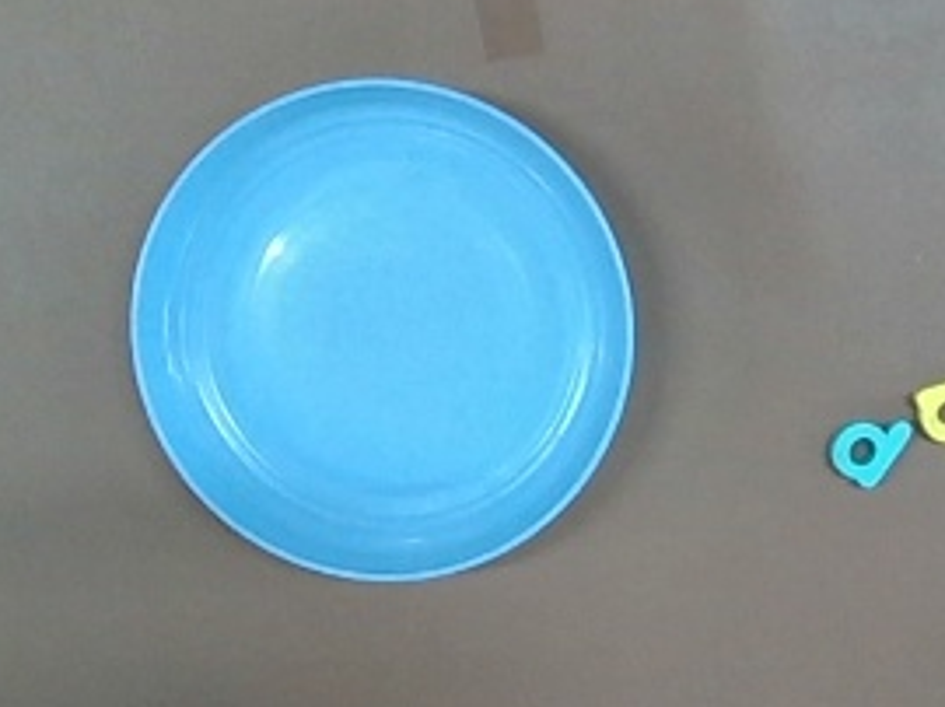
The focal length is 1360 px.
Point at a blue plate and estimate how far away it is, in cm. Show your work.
Position in the image: (379, 309)
Opposite edges: (134, 330), (631, 330)
Span in the image = 631 - 134 = 497 px
Actual span ≈ 19.6 cm
Distance = focal length * actual span / span in the image = 1360 * 19.6 / 497 = 53.6 cm
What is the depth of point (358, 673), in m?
0.579
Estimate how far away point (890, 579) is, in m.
0.571
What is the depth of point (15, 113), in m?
0.546
